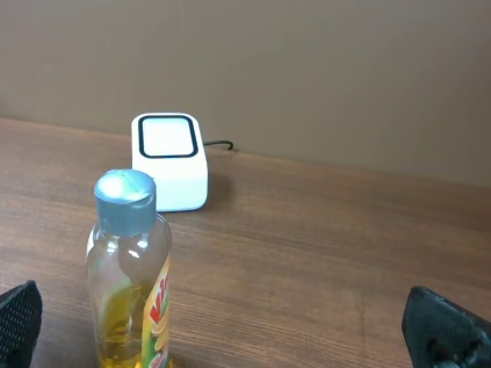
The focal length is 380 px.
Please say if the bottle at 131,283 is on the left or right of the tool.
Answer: Left
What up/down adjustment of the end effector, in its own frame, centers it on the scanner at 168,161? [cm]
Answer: 11.2cm down
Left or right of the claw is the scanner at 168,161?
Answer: Left
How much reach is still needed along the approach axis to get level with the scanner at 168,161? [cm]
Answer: 34.2cm
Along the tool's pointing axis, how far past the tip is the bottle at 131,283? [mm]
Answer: 81mm
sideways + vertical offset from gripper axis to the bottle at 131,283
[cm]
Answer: 4.8cm left / 6.6cm down
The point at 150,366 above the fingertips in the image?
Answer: No
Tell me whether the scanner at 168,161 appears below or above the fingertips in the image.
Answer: Above
